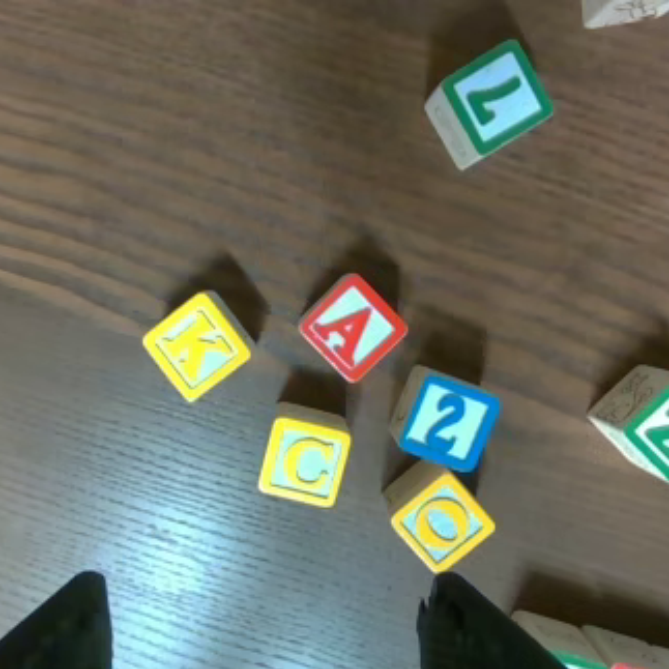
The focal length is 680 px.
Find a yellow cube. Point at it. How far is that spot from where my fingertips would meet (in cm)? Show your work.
Where the fingertips would meet: pixel (252, 611), depth: about 9.5 cm
Yellow cube: pixel (197, 342), depth: about 24.7 cm
Forward = object depth - fingertip depth = 24.7 - 9.5 = 15.2 cm
Right of the fingertips: about -2.2 cm
Down from the fingertips: about -4.5 cm
Straight-line distance = sqrt(forward^2 + right^2 + down^2) = sqrt(15.2^2 + (-2.2)^2 + (-4.5)^2) = 16.0 cm
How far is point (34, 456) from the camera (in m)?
0.288
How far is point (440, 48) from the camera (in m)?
0.258
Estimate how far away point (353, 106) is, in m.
0.262
